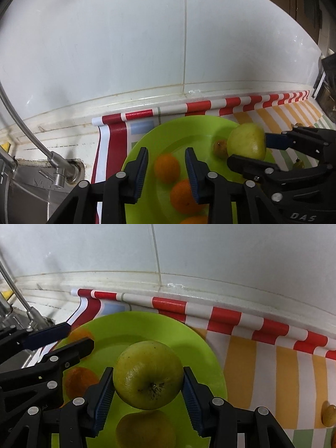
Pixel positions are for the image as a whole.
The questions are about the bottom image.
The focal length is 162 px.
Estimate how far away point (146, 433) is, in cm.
9.4
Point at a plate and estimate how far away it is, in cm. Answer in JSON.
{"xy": [208, 356], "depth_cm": 15.7}
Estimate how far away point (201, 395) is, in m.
0.082
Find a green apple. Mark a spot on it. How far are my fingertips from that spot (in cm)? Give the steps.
Where the fingertips would meet: pixel (149, 371), depth ≈ 12.9 cm
Green apple: pixel (148, 375), depth ≈ 9.4 cm
Forward = object depth - fingertip depth = 9.4 - 12.9 = -3.5 cm
Right of the fingertips ≈ -0.1 cm
Down from the fingertips ≈ -0.8 cm
Straight-line distance = sqrt(forward^2 + right^2 + down^2) = sqrt((-3.5)^2 + (-0.1)^2 + (-0.8)^2) = 3.6 cm
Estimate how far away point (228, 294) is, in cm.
17.6
